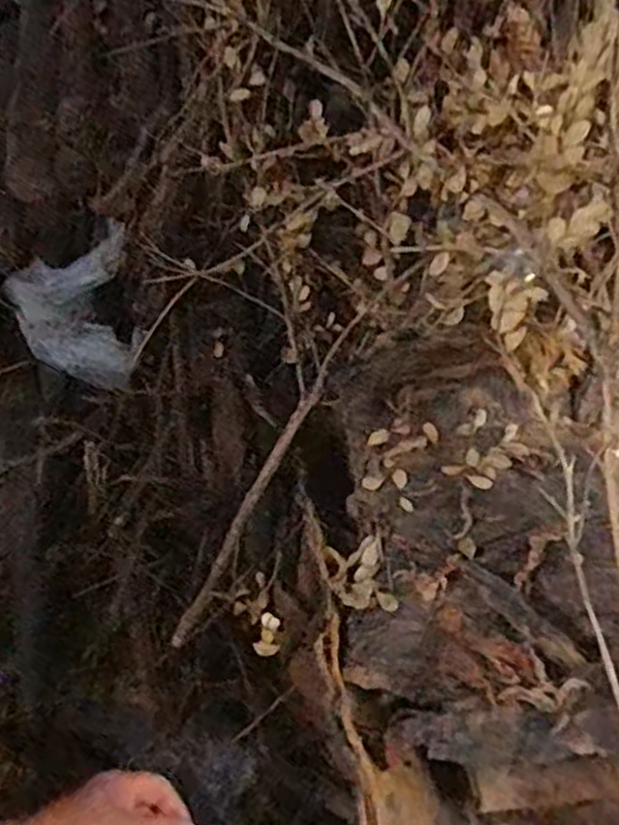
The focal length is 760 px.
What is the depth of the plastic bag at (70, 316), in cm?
88.5
